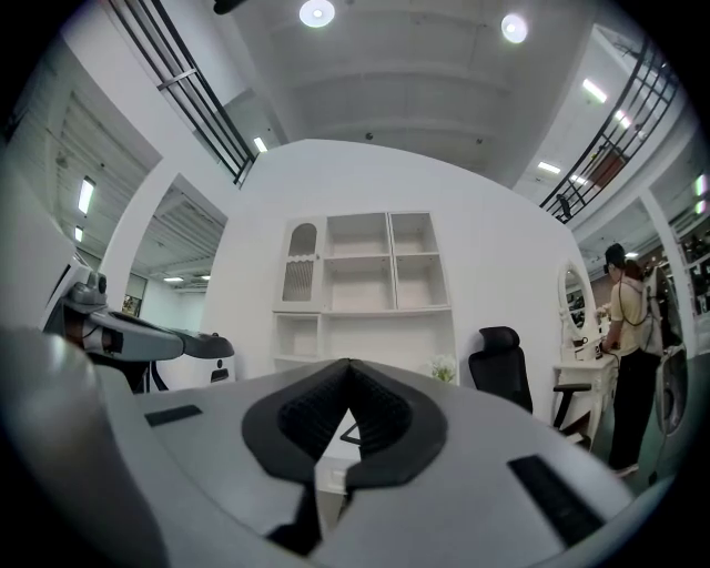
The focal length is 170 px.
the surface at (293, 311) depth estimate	895 mm
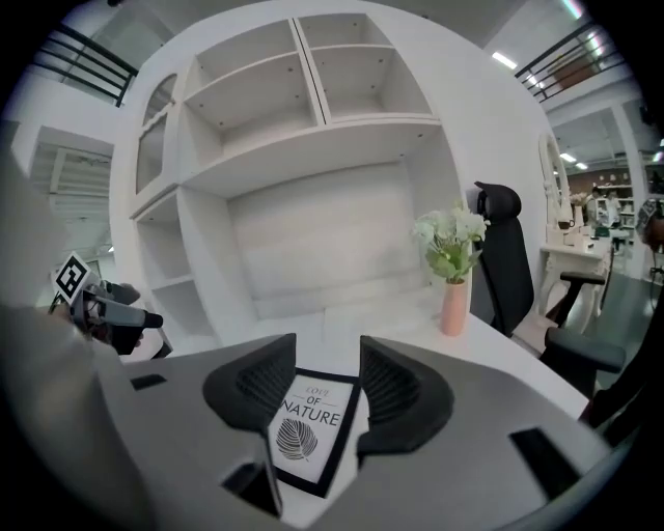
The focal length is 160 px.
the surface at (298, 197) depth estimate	538 mm
